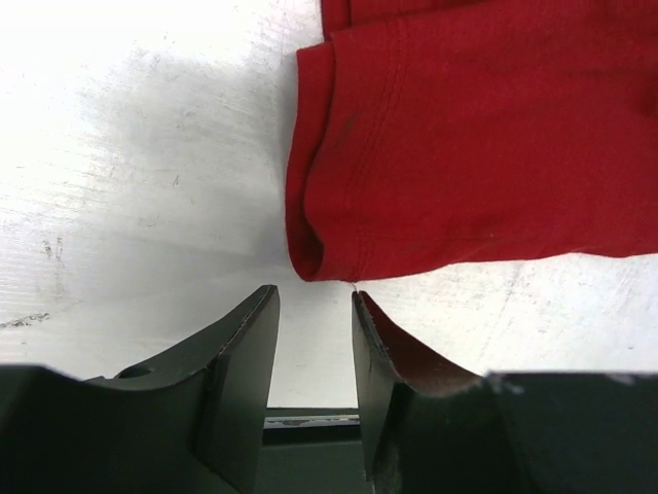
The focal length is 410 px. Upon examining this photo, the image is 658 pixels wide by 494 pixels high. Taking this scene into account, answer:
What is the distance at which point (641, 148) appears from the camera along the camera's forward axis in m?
0.206

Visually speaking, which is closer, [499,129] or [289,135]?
[289,135]

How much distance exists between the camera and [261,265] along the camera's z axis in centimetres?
16.6

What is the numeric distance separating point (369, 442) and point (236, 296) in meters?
0.091

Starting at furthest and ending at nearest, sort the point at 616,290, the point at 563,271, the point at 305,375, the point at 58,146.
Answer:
the point at 616,290
the point at 563,271
the point at 305,375
the point at 58,146

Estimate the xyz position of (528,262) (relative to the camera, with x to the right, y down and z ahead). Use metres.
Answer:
(0.110, 0.006, 0.219)

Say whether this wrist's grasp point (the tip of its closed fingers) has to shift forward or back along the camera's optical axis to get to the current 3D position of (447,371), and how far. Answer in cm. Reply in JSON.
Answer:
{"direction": "back", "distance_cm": 7.4}

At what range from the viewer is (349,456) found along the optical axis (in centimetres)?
23.3

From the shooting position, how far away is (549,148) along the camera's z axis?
0.187 meters

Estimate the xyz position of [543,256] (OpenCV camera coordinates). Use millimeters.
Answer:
(115, 3, 214)

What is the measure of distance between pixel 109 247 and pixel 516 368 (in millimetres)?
239

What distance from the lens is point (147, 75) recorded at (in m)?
0.125

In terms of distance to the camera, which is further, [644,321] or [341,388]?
[644,321]

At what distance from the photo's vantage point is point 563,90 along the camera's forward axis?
174 millimetres

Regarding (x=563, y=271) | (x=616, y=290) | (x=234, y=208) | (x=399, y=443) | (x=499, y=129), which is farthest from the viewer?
(x=616, y=290)

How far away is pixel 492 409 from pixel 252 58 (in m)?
0.132

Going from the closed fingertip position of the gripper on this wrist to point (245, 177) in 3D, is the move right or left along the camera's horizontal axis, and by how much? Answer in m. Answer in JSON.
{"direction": "left", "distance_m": 0.025}

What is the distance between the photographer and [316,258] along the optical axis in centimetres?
16.6

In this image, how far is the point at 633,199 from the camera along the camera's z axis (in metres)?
0.218

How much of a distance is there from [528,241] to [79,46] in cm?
20.1

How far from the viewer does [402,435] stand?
0.185ft

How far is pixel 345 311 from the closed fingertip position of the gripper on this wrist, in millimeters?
44

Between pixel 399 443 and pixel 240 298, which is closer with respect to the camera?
pixel 399 443

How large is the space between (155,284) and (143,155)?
49 millimetres

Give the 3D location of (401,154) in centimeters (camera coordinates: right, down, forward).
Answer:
(3.0, -3.9, 16.1)

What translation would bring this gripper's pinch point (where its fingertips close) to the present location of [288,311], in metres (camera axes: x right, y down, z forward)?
(-0.012, 0.009, 0.030)

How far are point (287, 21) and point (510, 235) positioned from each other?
0.456 feet
